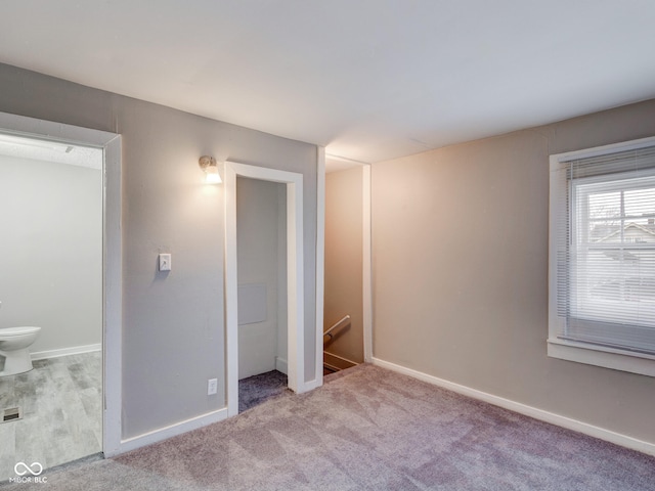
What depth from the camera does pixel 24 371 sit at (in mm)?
3752

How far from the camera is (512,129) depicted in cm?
289

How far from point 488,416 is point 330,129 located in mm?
2665

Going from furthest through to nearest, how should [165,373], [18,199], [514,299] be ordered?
[18,199], [514,299], [165,373]

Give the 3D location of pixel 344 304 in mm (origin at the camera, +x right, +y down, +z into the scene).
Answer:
(216, 754, 4488)

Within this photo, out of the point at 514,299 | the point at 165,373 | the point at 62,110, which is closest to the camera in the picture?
the point at 62,110

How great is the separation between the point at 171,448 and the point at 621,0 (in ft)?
10.9

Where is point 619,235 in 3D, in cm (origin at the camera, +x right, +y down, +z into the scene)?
(201, -7, 241)

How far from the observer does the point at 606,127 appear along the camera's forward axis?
2479mm

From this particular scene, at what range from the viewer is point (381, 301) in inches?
158

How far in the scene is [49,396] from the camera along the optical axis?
3.18 meters

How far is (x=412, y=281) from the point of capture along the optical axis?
3.69 metres

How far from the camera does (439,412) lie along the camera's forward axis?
113 inches

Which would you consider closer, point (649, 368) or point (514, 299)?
point (649, 368)

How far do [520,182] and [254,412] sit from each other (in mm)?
2893

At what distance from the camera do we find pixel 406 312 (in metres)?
3.75

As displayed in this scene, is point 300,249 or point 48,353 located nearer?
point 300,249

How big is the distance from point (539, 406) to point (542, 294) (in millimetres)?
891

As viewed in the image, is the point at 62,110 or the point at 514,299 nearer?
the point at 62,110

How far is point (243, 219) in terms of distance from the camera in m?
3.75

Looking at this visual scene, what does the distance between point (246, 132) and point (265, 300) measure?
73.0 inches

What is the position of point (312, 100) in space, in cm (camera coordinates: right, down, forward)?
(-10, -97, 234)

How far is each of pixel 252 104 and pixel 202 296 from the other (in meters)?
1.43
